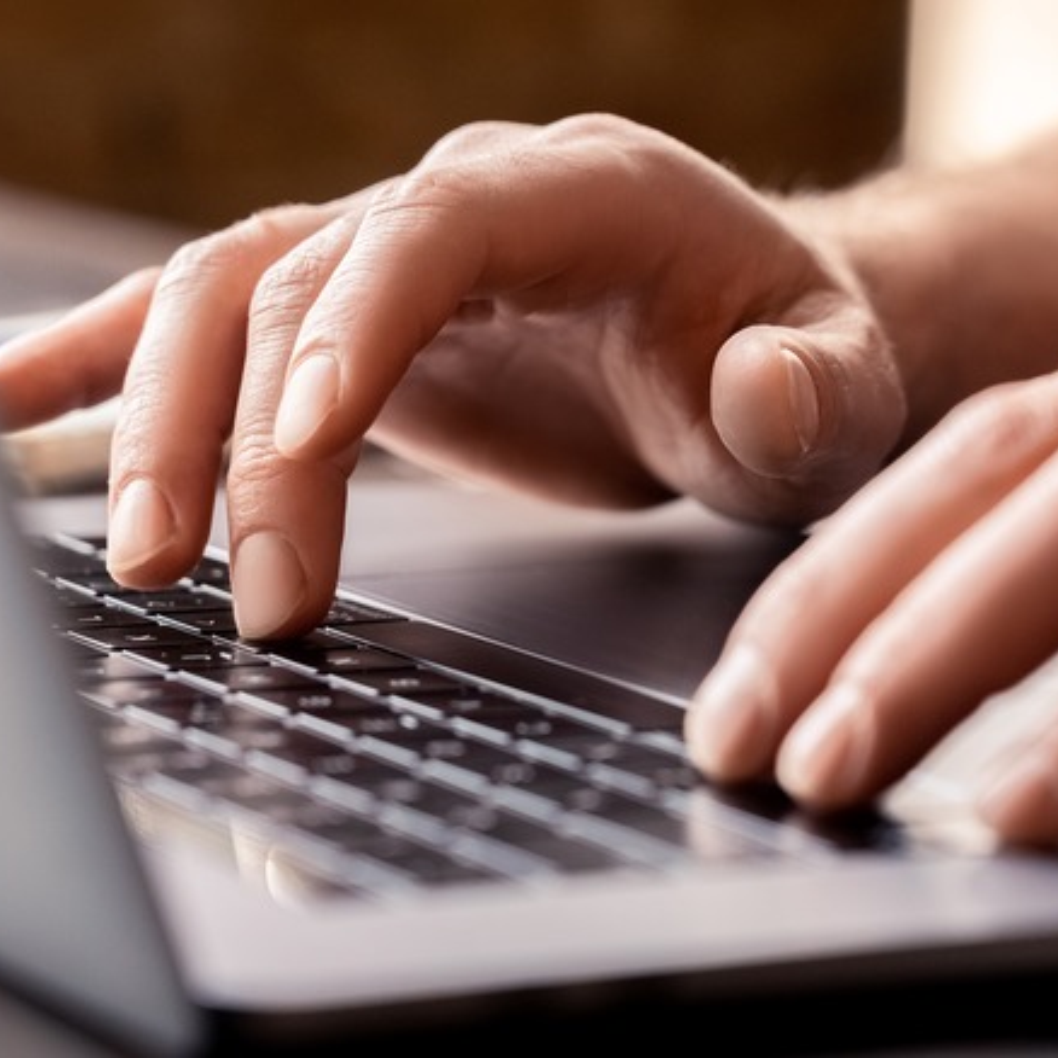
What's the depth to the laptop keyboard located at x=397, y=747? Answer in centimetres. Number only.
61
